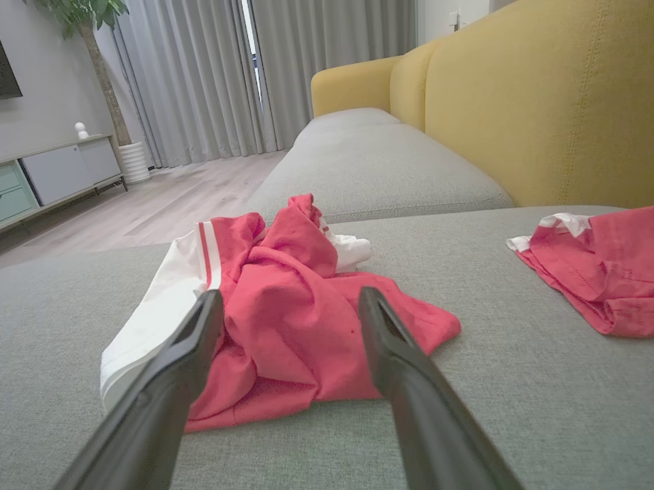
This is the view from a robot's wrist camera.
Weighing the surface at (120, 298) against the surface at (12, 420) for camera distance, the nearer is the surface at (12, 420).
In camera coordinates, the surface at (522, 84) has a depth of 673mm.
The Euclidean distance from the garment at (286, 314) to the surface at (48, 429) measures 192mm.
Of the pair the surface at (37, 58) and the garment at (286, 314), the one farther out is the surface at (37, 58).
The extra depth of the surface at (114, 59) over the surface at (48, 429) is 3133mm.
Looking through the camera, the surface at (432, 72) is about 1405mm away.
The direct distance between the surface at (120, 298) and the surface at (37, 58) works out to 3253mm.
